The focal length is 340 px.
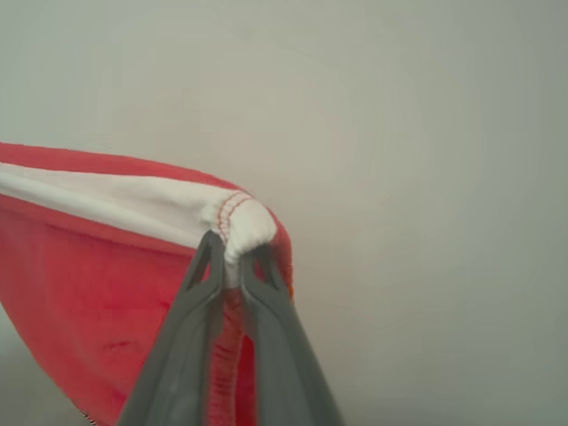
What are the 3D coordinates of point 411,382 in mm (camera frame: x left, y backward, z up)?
(-136, -368, -183)

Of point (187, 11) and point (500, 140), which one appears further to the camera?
point (187, 11)

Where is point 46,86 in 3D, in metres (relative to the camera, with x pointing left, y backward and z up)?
(0.312, -0.418, 0.169)

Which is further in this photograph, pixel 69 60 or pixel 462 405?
pixel 69 60

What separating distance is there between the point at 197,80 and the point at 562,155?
32.9 cm

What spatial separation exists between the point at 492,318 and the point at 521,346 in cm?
3.7

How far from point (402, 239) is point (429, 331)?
10.0 cm

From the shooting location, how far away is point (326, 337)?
1.269 ft

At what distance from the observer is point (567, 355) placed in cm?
31.3

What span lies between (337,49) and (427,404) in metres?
0.37

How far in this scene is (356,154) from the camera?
0.33 m

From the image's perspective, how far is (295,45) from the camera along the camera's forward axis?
316mm

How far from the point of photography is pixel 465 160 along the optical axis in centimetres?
30.0

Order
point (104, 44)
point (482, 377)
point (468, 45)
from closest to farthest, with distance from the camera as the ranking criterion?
1. point (468, 45)
2. point (482, 377)
3. point (104, 44)

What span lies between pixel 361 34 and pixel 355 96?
0.160ft

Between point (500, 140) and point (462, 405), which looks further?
point (462, 405)

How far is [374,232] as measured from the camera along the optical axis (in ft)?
1.11

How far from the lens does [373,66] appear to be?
30.2 centimetres

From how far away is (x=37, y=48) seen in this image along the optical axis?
402 millimetres

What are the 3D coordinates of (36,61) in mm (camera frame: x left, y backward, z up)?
(320, -410, 198)

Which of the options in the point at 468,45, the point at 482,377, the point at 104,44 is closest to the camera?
the point at 468,45

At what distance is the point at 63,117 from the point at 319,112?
344 millimetres

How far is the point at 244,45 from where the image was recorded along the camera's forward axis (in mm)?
330
